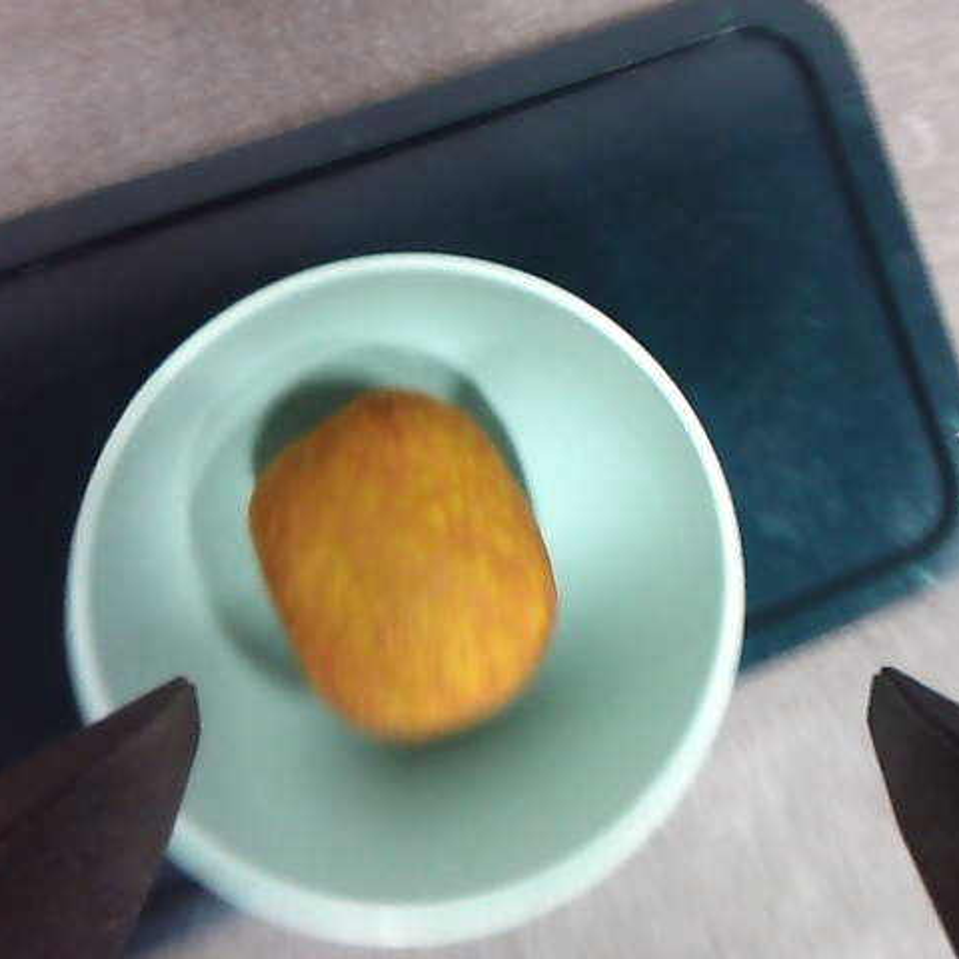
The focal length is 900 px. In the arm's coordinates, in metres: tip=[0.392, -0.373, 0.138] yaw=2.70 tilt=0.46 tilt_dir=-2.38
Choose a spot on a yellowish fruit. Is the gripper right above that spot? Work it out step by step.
Yellowish fruit: at (404, 564)
Spot straight below the gripper: (492, 649)
Offset right in the picture ≈ -0.018 m
Offset up in the picture ≈ 0.017 m
Picture right, in the arm's axes = (cos(yaw), sin(yaw)) = (cos(2.70), sin(2.70)) = (-0.904, 0.427)
Picture up, in the arm's axes = (-sin(yaw), cos(yaw)) = (-0.427, -0.904)
Move = offset right * picture right + offset up * picture up = -0.018 * (-0.904, 0.427) + 0.017 * (-0.427, -0.904) = (0.009, -0.023) m
Goal = tip + move = (0.392, -0.373) + (0.009, -0.023) = (0.401, -0.396) m
Distance to move = sqrt(0.009^2 + (-0.023)^2) = 0.025 m
Lined up (within 0.02 m)? 0.025 >= 0.02, so no
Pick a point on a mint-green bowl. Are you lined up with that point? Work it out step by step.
Mint-green bowl: at (654, 450)
Spot straight below the gripper: (492, 649)
Offset right in the picture ≈ 0.034 m
Offset up in the picture ≈ 0.040 m
Picture right, in the arm's axes = (cos(yaw), sin(yaw)) = (cos(2.70), sin(2.70)) = (-0.904, 0.427)
Picture up, in the arm's axes = (-sin(yaw), cos(yaw)) = (-0.427, -0.904)
Move = offset right * picture right + offset up * picture up = 0.034 * (-0.904, 0.427) + 0.040 * (-0.427, -0.904) = (-0.048, -0.022) m
Goal = tip + move = (0.392, -0.373) + (-0.048, -0.022) = (0.344, -0.395) m
Distance to move = sqrt((-0.048)^2 + (-0.022)^2) = 0.053 m
Lined up (within 0.02 m)? 0.053 >= 0.02, so no
